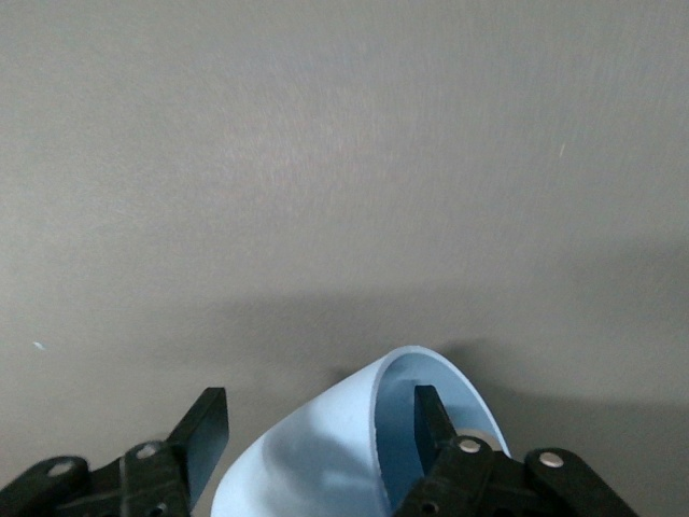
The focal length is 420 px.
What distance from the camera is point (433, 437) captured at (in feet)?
0.40

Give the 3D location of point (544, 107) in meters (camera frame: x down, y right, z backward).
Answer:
(-0.054, 0.068, -0.144)

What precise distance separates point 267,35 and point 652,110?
5.94 inches

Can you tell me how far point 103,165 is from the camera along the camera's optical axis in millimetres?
235

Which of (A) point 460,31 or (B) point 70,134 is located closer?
(A) point 460,31

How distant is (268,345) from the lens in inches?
8.18

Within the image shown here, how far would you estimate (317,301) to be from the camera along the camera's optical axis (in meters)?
0.19

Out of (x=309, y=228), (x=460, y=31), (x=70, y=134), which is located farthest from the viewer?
(x=70, y=134)

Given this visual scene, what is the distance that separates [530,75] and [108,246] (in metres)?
0.23

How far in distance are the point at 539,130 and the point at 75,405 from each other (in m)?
0.32

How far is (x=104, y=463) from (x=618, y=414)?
302mm

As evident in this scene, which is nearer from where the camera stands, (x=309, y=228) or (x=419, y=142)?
(x=419, y=142)

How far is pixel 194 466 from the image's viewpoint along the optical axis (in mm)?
123

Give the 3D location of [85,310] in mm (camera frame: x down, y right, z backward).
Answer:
(30, -166, -262)

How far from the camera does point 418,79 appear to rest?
0.523 feet

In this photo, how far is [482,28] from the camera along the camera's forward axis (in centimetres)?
14.8

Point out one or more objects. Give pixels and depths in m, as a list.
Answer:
- cup (324, 453): 0.117 m

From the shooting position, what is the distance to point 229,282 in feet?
0.69
